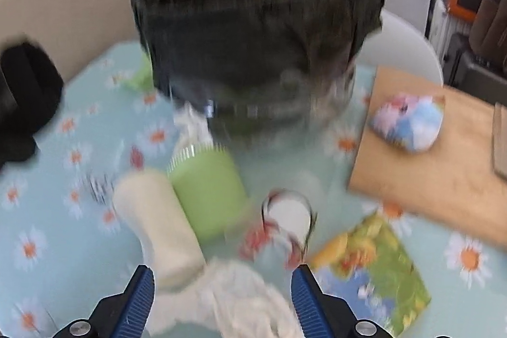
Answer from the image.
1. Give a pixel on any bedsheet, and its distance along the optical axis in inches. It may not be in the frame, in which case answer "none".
none
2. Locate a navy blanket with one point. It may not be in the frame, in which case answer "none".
none
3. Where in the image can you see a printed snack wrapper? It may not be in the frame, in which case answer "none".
(372, 277)
